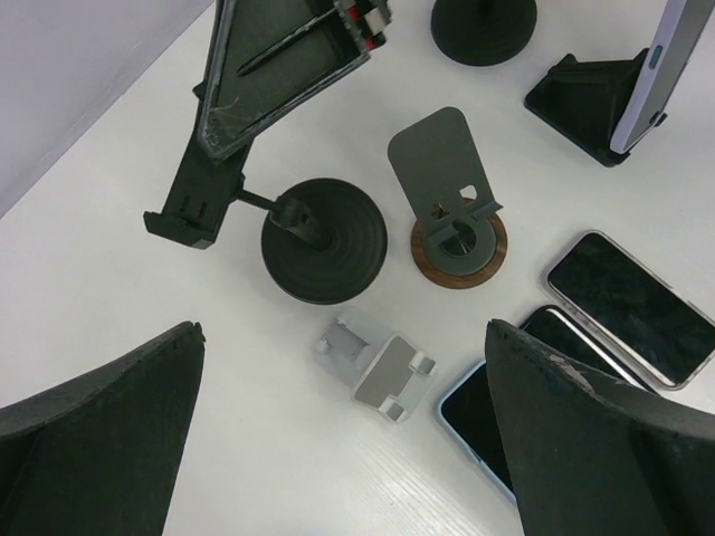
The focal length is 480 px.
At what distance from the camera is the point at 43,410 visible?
7.9 centimetres

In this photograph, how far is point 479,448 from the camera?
1.409 feet

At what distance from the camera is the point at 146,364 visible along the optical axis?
106 mm

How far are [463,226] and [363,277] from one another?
0.11 metres

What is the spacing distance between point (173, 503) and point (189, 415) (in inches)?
15.87

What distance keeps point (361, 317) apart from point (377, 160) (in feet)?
0.56

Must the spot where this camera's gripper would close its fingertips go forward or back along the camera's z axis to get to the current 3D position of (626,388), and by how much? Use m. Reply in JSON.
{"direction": "back", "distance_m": 0.056}

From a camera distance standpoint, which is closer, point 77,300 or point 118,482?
point 118,482

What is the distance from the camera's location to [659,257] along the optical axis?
45.5 centimetres

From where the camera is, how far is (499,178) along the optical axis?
49.4cm

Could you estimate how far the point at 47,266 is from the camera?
54.3cm

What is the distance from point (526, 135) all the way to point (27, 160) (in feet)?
1.86

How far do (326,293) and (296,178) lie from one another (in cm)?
14.1

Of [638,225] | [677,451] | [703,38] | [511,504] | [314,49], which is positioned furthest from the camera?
[703,38]

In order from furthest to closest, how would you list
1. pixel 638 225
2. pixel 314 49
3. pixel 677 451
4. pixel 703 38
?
1. pixel 703 38
2. pixel 638 225
3. pixel 314 49
4. pixel 677 451

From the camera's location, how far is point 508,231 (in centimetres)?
48.0

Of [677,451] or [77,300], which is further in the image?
[77,300]

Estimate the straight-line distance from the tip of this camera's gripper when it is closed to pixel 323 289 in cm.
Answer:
31.5

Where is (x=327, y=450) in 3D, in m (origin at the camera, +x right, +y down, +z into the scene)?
(-0.028, 0.173, 0.456)

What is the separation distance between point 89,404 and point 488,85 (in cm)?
52.2

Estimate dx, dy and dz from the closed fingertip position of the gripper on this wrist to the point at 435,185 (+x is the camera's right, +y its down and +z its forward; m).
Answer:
(0.068, -0.086, 0.248)

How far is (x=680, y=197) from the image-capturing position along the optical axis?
46.5 cm

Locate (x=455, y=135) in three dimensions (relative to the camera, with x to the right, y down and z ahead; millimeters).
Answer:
(76, -104, 380)

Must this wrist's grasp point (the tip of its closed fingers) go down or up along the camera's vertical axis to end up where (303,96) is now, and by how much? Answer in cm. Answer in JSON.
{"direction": "up", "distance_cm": 9.4}

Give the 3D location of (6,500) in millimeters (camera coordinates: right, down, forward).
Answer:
(-46, 31, 62)

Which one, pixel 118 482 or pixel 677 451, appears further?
pixel 118 482

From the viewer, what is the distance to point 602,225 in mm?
469
